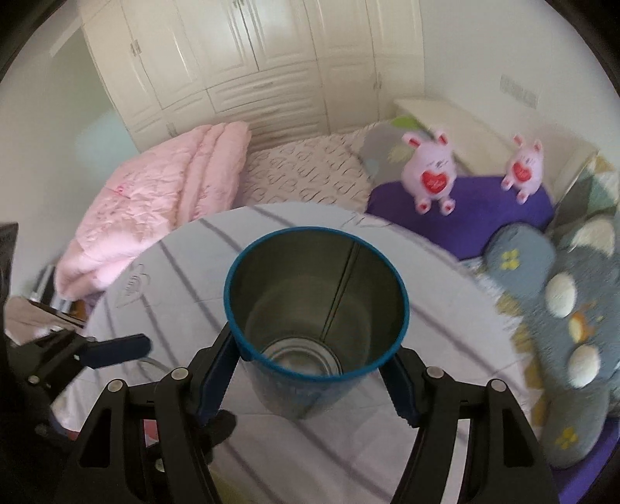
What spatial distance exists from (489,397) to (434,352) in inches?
4.56

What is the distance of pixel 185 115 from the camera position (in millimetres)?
1376

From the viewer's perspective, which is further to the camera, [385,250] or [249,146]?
[249,146]

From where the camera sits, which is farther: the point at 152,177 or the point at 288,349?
the point at 152,177

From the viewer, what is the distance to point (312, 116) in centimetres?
150.2

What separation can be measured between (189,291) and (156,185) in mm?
811

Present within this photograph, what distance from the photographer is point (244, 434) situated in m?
0.15

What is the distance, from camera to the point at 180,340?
0.21 metres

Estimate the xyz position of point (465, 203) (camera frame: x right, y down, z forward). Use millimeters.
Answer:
(351, -136, 425)

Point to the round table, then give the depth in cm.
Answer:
(426, 341), 16.7 cm

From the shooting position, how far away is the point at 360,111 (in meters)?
1.48

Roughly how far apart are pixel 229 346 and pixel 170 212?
0.75 metres

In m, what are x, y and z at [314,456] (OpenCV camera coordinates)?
(0.007, 0.139, 0.133)

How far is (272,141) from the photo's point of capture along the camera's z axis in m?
1.64

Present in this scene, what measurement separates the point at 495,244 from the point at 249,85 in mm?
1686

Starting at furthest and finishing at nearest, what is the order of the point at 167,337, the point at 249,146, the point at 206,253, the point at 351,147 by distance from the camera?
the point at 249,146, the point at 351,147, the point at 206,253, the point at 167,337

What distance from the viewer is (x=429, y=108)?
39.78 inches

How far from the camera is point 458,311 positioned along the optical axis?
0.17 m
